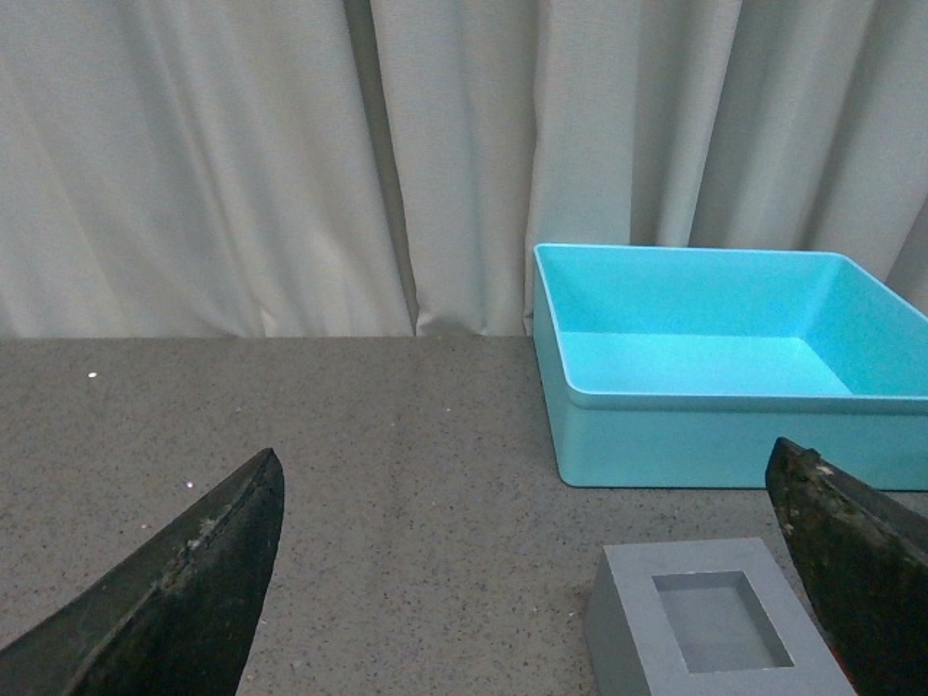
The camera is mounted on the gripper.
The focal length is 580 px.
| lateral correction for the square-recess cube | Right. |
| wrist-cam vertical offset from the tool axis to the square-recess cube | Down: 195 mm. |
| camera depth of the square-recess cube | 289 mm. |
